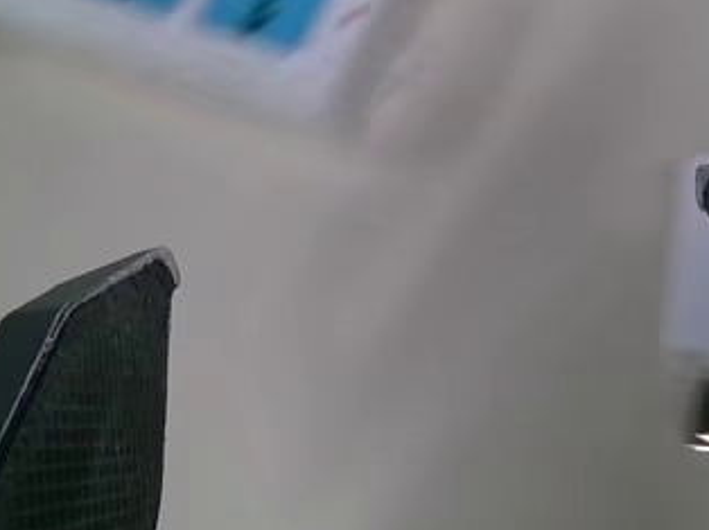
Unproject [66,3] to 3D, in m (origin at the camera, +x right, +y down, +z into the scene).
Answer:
(-0.080, -0.073, 0.243)

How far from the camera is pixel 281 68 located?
0.231 metres

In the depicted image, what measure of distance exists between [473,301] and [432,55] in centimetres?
6.6

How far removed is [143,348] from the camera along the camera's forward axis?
0.311ft

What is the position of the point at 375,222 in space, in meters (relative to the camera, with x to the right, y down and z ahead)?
(0.005, -0.011, 0.225)

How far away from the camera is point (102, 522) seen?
7.8cm

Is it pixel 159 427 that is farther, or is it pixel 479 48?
pixel 479 48

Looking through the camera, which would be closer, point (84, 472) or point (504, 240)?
point (84, 472)

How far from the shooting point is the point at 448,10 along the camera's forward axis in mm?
234

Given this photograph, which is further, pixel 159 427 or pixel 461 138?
pixel 461 138

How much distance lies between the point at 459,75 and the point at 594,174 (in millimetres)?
43

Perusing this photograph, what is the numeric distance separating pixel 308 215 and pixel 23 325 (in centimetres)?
15.1

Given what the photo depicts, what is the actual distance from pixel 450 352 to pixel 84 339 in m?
0.144

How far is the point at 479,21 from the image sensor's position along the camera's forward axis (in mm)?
233

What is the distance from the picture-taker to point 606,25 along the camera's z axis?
0.232 m

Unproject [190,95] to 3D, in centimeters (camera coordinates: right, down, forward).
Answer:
(-4.4, -4.6, 23.9)

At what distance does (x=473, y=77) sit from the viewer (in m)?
0.230

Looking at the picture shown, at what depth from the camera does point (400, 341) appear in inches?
8.56

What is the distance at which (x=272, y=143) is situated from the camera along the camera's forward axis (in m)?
0.231

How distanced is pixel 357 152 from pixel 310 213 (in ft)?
0.066

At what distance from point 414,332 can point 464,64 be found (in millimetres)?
72
